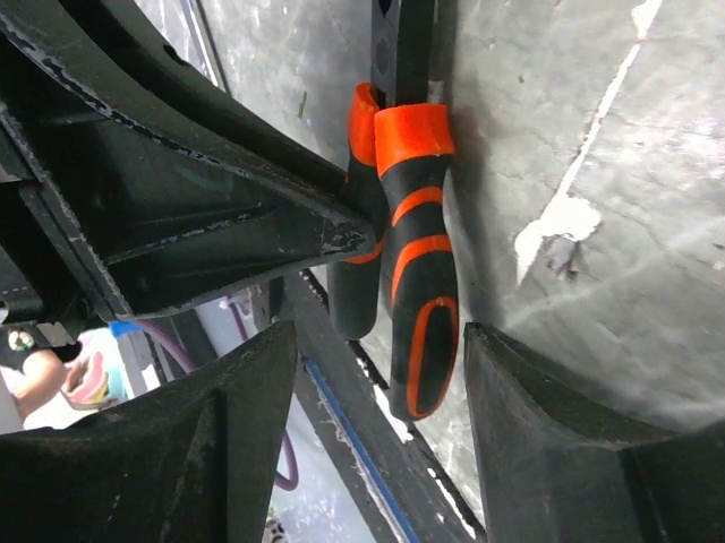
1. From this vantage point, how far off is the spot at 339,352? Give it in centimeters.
Somewhere near 25.9 cm.
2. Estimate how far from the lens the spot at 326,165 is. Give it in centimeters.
Roughly 16.6 cm from the viewpoint.
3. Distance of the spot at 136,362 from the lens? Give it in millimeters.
The camera is 683 mm from the spot at 136,362.
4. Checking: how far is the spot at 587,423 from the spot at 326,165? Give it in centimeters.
My estimate is 12.1 cm.
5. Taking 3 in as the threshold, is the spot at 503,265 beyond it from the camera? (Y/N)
Y
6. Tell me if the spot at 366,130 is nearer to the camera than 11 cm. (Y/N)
N
